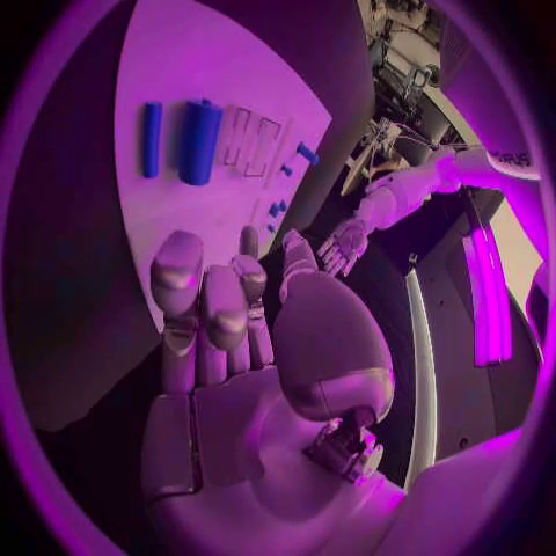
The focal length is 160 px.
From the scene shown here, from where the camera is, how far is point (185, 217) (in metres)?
0.169

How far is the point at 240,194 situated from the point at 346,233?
0.326 meters

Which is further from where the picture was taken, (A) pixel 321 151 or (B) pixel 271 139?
(A) pixel 321 151

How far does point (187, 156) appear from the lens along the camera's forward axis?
4.29 inches

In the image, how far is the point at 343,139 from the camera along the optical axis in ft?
1.356

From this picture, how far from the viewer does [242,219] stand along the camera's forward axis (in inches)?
10.98

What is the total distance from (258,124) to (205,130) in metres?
0.080

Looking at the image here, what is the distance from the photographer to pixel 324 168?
459mm

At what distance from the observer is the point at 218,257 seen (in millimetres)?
285

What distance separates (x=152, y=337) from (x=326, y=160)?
593mm

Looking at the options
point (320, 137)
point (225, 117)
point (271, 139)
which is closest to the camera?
point (225, 117)

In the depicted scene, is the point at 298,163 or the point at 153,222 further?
the point at 298,163

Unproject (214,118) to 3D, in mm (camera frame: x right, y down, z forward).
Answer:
(-48, -102, 95)

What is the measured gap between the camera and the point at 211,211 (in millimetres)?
200

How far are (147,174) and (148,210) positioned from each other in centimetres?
4.4

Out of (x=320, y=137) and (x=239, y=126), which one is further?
(x=320, y=137)

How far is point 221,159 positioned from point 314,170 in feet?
1.096

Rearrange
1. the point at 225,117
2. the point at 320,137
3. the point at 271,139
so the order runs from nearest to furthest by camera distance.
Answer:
the point at 225,117 → the point at 271,139 → the point at 320,137

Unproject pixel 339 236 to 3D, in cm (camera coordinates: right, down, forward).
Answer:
(19.1, -9.3, 42.4)

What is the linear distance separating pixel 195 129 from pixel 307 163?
31.2cm

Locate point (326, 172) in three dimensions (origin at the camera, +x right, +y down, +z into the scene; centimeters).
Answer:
(18.4, -29.9, 49.0)

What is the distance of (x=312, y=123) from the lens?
24.1cm

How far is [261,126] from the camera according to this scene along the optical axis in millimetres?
149
